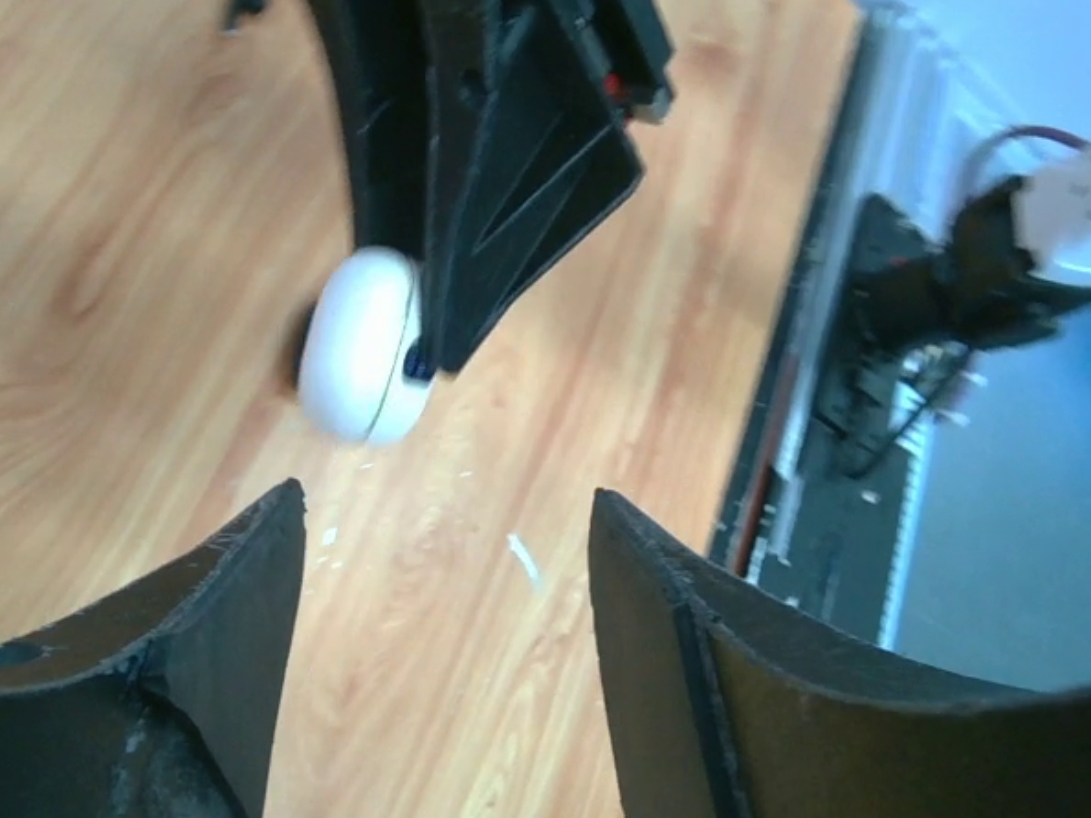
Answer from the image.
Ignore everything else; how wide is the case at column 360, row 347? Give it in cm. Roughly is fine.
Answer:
Looks like 3 cm.
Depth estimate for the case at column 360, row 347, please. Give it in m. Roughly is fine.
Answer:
Looks like 0.20 m.
